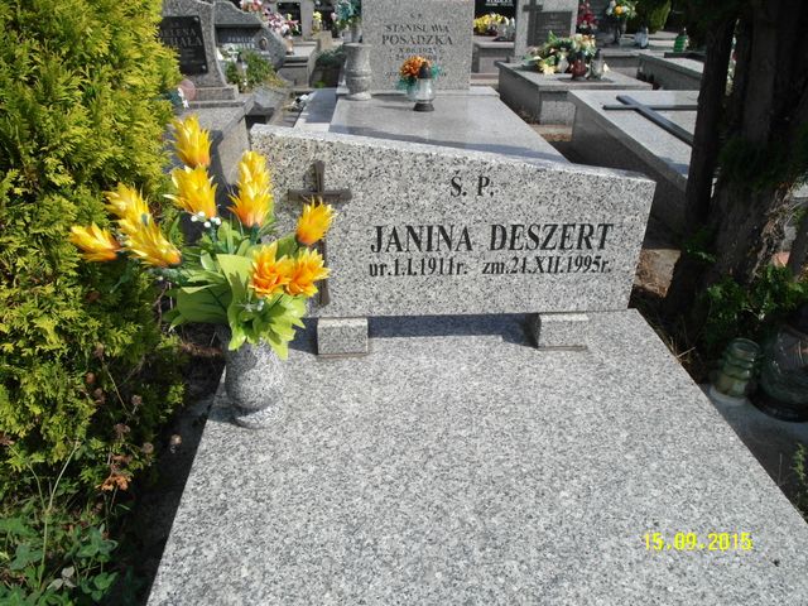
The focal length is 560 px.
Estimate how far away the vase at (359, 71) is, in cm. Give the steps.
Edges: (358, 43), (357, 100)
Actual span ≈ 30.7 cm
Span in the image = √((358 - 357)² + (100 - 43)²) = 57 px
Distance from the camera = focal length × actual span / span in the image = 560 × 30.7 / 57 = 301.6 cm
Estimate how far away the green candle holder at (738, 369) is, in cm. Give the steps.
Edges: (745, 338), (726, 398)
Actual span ≈ 15.9 cm
Span in the image = √((745 - 726)² + (398 - 338)²) = 63 px
Distance from the camera = focal length × actual span / span in the image = 560 × 15.9 / 63 = 141.3 cm
